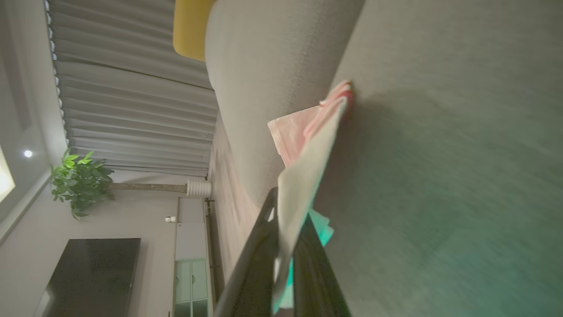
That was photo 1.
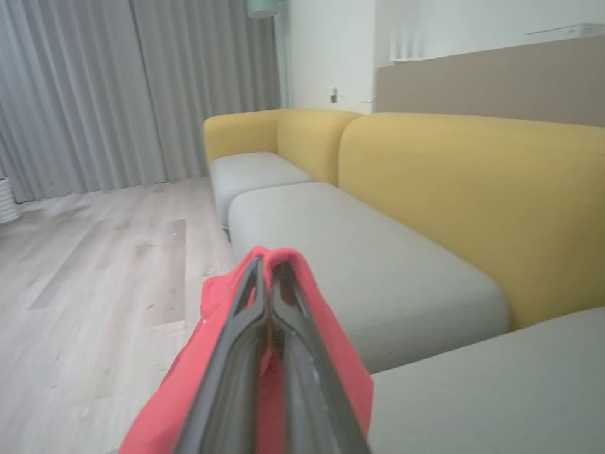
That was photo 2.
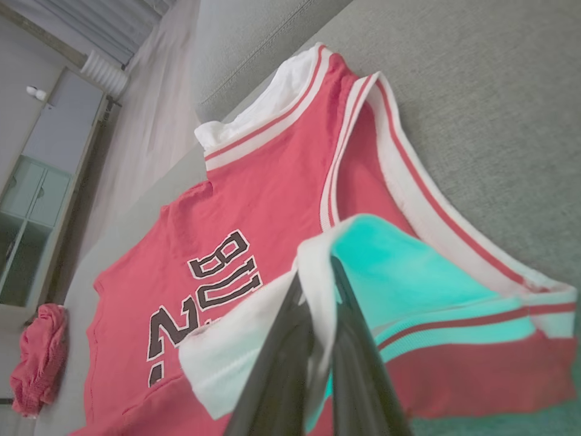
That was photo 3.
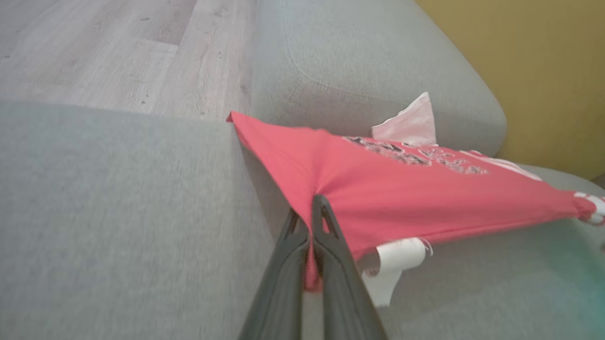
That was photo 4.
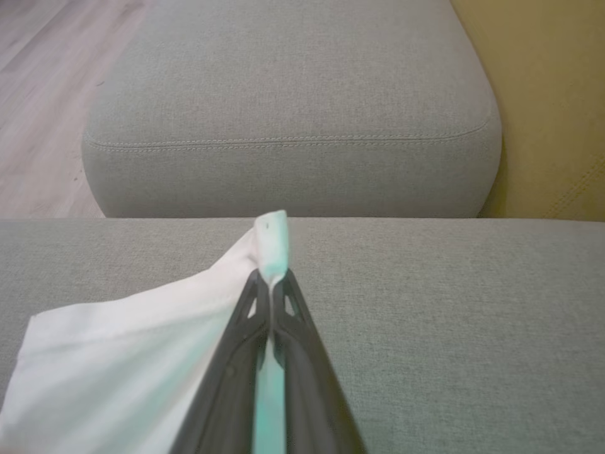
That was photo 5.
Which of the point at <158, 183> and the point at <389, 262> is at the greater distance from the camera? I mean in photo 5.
The point at <158, 183>
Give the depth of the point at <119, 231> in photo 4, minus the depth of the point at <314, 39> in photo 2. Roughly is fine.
-2295 millimetres
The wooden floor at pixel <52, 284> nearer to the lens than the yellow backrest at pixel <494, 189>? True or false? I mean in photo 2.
False
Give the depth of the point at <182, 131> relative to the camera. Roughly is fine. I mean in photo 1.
3497 millimetres
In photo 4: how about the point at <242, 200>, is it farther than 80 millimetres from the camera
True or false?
True
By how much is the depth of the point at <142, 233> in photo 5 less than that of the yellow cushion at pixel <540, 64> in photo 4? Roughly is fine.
295 millimetres
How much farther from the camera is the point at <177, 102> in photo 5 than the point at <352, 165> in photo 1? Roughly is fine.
225 millimetres
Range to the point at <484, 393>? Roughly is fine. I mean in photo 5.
170 millimetres
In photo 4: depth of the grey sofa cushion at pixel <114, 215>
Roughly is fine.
159 millimetres
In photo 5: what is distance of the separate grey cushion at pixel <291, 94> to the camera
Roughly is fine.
387 millimetres
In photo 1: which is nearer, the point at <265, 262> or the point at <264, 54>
The point at <265, 262>
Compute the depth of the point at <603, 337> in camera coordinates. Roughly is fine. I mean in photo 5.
189 millimetres
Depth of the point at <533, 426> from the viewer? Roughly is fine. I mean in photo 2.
408 millimetres
